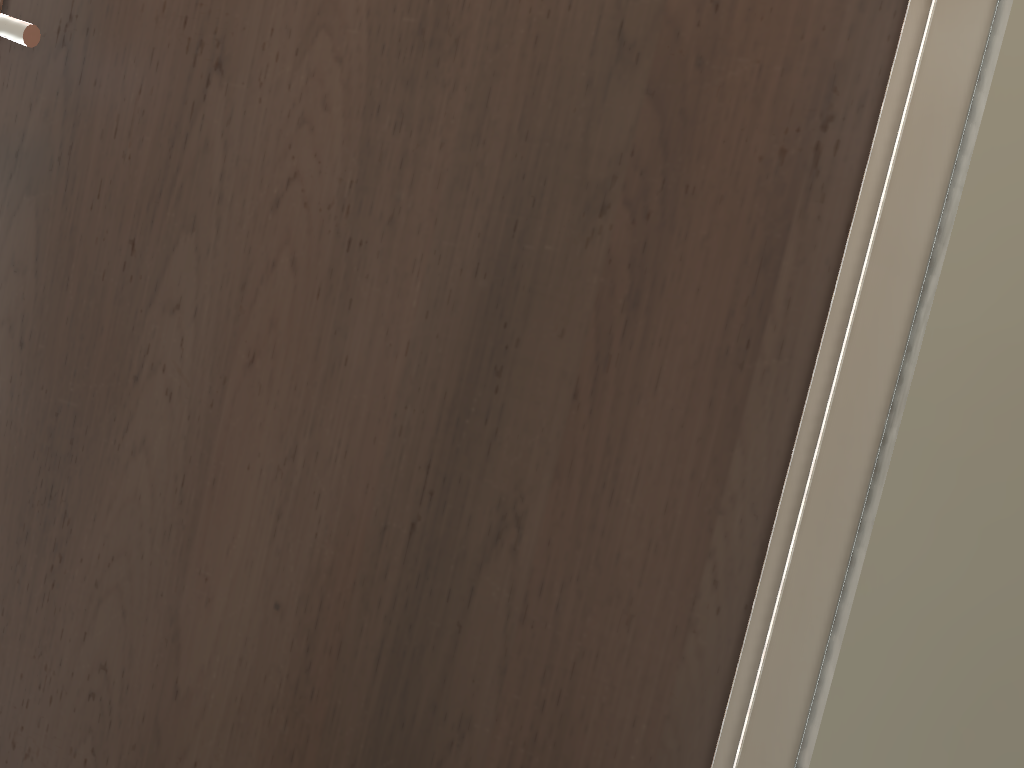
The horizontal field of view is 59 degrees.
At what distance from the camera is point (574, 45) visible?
59.4 centimetres

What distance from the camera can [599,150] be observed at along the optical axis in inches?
23.19

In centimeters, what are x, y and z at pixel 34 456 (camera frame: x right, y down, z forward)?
(-38.8, 5.9, 73.2)

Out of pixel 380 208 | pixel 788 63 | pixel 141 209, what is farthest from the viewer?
pixel 141 209

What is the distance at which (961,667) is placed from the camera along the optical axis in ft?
1.364

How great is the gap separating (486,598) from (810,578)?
0.728 feet

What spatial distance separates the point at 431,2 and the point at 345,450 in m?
0.320

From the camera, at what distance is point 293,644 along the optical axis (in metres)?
0.658

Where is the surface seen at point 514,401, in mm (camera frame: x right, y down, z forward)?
(2, 12, 607)

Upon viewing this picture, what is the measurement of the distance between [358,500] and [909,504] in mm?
369

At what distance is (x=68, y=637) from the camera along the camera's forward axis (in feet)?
2.366

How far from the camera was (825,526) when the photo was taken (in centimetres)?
48.5

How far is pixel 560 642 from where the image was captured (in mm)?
596

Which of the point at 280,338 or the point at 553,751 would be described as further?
the point at 280,338

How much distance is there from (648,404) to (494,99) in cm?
23.1

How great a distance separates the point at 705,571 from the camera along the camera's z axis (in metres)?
0.567

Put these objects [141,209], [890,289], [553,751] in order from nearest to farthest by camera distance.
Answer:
[890,289] → [553,751] → [141,209]

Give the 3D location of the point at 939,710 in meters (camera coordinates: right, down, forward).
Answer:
(0.199, 0.152, 0.419)

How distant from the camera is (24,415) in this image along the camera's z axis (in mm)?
736

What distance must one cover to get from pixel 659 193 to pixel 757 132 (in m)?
0.069

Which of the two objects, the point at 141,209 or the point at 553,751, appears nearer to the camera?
the point at 553,751

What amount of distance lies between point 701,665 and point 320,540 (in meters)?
0.279
